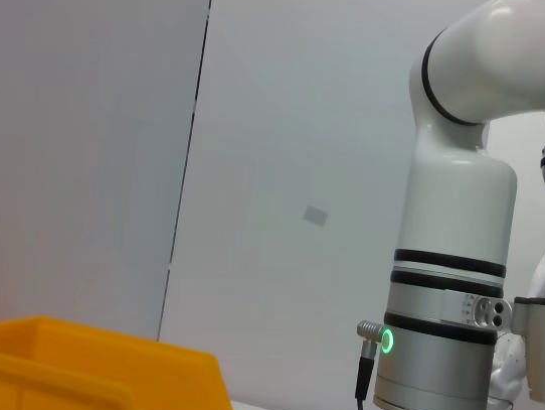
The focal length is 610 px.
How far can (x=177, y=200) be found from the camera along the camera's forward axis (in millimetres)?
874

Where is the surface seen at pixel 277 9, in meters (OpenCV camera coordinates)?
(0.006, -0.272, 0.862)

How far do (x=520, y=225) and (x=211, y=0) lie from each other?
1918 mm

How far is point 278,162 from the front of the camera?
847 mm

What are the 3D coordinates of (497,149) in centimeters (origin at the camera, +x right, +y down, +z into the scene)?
(90.3, -22.2, 247.8)

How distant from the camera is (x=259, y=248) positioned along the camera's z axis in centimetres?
84.5

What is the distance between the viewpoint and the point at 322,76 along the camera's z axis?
840mm

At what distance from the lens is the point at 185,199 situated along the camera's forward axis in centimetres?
87.6

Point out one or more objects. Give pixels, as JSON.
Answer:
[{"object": "yellow bin", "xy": [93, 377]}]

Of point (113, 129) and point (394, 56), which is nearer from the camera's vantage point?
point (113, 129)

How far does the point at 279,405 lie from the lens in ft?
2.697

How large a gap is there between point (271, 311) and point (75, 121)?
0.365 m

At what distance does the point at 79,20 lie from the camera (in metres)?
0.627

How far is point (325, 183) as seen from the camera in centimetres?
82.9

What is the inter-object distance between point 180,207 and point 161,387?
14.89 inches

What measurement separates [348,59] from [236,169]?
213 mm

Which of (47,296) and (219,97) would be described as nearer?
(47,296)
